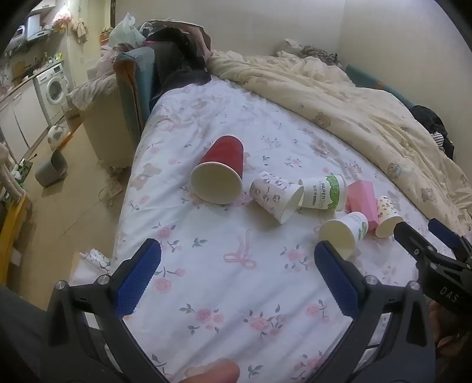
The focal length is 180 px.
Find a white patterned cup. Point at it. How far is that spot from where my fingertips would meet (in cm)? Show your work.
Where the fingertips would meet: at (236, 236), depth ≈ 13.1 cm
White patterned cup: at (279, 196), depth ≈ 26.5 cm
Forward = object depth - fingertip depth = 26.5 - 13.1 = 13.4 cm
Right of the fingertips ≈ 6.3 cm
Down from the fingertips ≈ -2.4 cm
Straight-line distance = sqrt(forward^2 + right^2 + down^2) = sqrt(13.4^2 + 6.3^2 + (-2.4)^2) = 15.0 cm
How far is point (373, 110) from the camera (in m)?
0.620
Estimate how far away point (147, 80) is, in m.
0.412
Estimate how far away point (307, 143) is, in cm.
47.8
